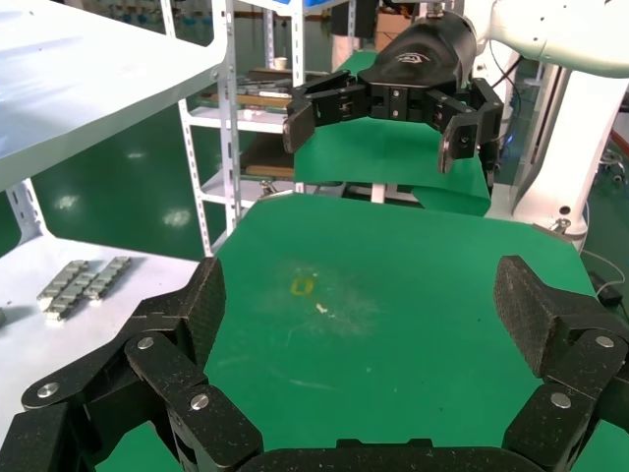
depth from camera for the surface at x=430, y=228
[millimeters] Roughly 797 mm
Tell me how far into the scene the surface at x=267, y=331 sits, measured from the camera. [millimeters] Roughly 559 mm
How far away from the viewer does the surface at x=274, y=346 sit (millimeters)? Roughly 538 mm
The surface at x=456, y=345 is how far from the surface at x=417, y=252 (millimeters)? Roughly 213 mm
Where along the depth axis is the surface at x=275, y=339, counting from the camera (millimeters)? Roughly 548 mm
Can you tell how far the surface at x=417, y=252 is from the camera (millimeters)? Roughly 726 mm
